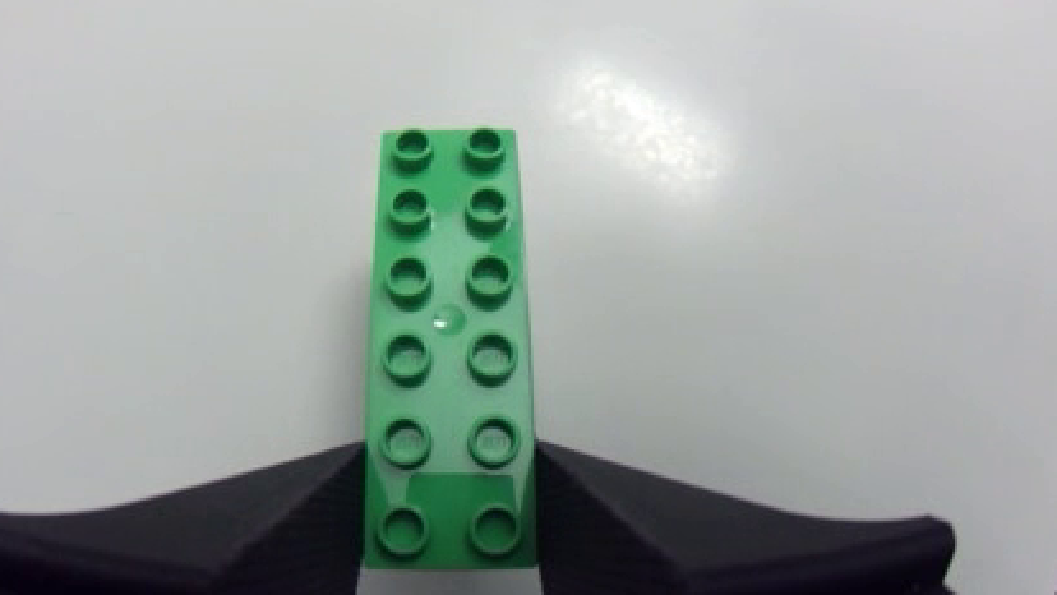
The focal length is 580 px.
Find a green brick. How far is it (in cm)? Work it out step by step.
Pixel: (448, 358)
Edges: (368, 348), (529, 348)
Span in the image = 529 − 368 = 161 px
Real span ≈ 3.0 cm
Distance = focal length × real span ÷ span in the image = 580 × 3.0 ÷ 161 = 10.8 cm
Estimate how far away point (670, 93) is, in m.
0.180
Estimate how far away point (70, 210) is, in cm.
18.4
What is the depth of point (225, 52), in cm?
19.4
